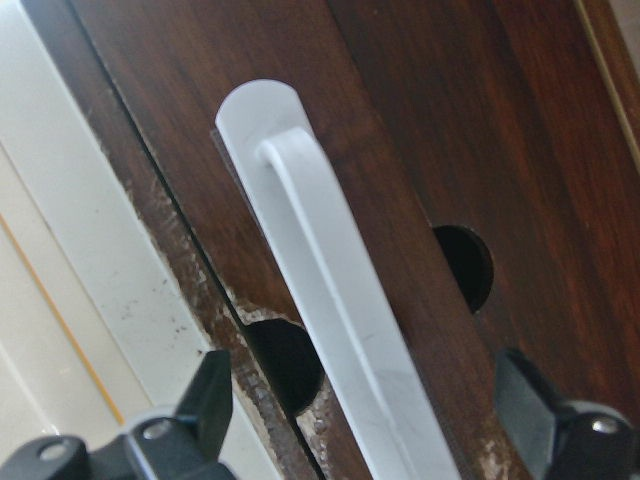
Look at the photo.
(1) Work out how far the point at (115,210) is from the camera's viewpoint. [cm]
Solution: 16.4 cm
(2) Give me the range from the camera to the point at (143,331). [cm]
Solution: 16.8 cm
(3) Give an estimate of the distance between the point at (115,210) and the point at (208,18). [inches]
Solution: 2.9 in
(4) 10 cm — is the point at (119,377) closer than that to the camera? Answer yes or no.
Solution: No
